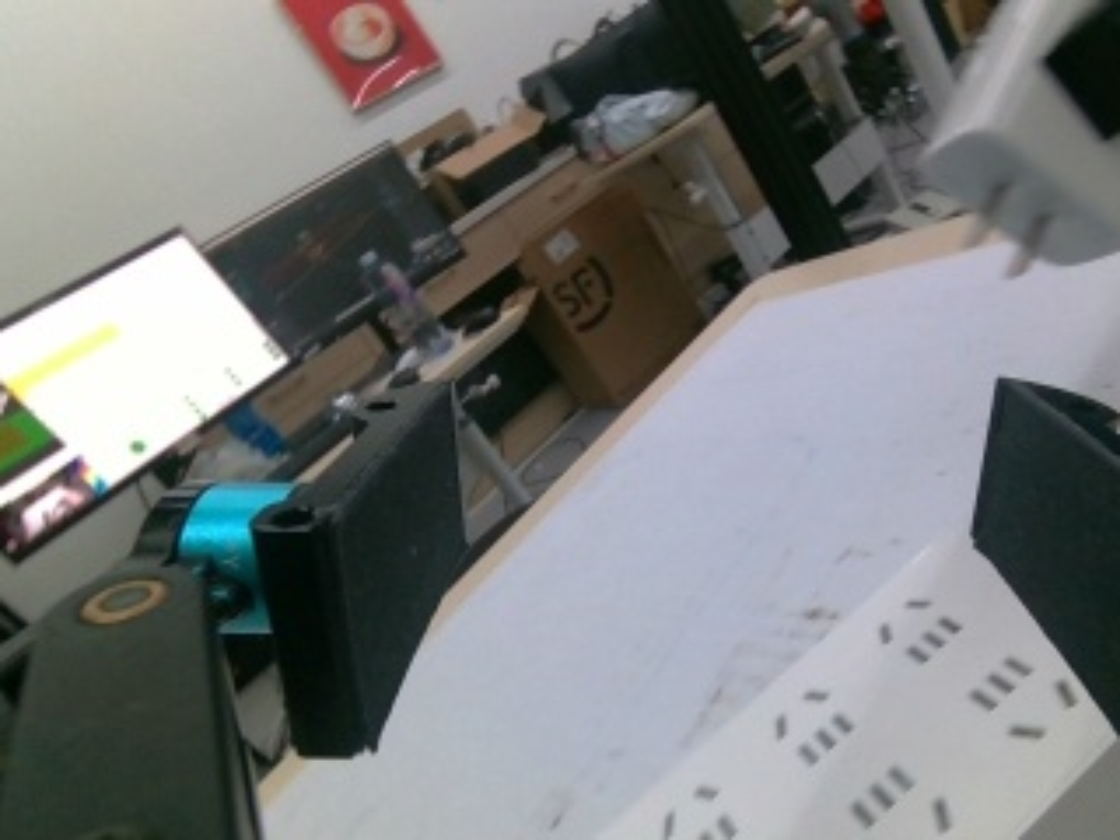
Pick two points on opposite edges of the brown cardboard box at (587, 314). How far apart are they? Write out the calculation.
Physical span ≈ 60.2 cm
Edges: (543, 344), (669, 261)
Span in the image = √((669 − 543)² + (344 − 261)²) = 151 px
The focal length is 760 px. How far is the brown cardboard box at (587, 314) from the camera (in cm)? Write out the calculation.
Distance from the camera = focal length × physical span ÷ span in the image = 760 × 60.2 ÷ 151 = 303.0 cm
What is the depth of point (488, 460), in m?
2.03
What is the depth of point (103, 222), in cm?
265.4
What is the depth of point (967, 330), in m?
0.42
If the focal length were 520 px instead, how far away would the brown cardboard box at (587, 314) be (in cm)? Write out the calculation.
Distance from the camera = focal length × physical span ÷ span in the image = 520 × 60.2 ÷ 151 = 207.3 cm
